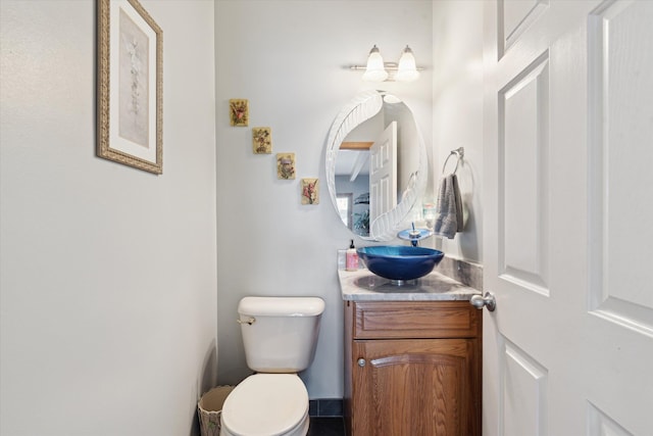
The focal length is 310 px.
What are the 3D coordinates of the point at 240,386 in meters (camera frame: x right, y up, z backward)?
(-0.39, -0.77, -1.41)

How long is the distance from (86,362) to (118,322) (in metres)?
0.14

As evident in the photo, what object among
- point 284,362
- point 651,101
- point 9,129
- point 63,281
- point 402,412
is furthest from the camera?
point 284,362

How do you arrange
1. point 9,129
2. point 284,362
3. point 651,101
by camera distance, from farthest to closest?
point 284,362 → point 9,129 → point 651,101

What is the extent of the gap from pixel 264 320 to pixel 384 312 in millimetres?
673

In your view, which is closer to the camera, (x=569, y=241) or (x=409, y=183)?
(x=569, y=241)

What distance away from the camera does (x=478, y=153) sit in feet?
4.45

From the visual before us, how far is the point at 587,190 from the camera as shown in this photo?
0.61 meters

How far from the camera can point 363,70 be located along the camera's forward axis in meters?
1.87

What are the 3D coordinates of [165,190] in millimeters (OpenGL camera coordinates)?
(-632, 108, -1213)

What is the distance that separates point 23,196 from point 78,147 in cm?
19

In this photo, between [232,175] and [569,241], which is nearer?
[569,241]

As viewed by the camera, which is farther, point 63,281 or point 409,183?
point 409,183

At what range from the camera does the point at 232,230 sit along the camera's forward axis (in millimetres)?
1857

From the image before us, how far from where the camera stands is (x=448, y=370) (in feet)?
4.13

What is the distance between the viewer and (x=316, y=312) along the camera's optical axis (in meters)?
1.64

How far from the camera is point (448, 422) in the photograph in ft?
4.10

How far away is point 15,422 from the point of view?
596 millimetres

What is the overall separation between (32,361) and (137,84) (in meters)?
0.82

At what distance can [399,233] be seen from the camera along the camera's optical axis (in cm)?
189

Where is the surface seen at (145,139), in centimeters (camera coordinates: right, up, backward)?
(-62, 27, -105)

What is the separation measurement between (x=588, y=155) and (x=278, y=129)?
1.54m

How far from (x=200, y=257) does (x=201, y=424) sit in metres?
0.80
